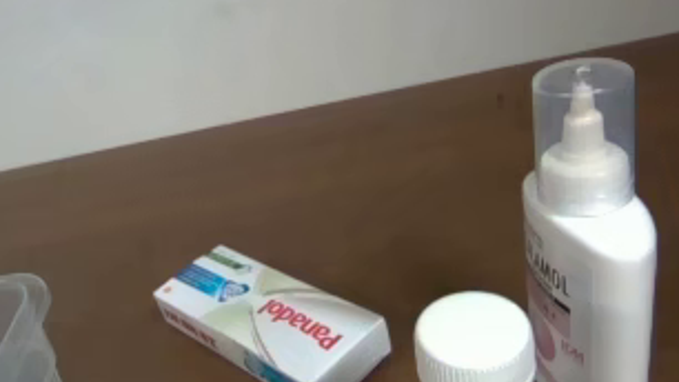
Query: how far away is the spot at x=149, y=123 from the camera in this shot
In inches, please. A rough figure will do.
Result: approximately 25 inches
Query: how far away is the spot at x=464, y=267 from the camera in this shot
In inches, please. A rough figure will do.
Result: approximately 16 inches
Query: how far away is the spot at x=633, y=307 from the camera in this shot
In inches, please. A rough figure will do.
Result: approximately 10 inches
